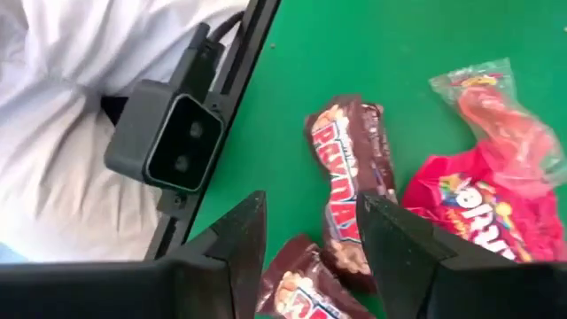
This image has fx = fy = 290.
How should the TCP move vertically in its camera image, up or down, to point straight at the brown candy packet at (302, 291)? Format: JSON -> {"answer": "down"}
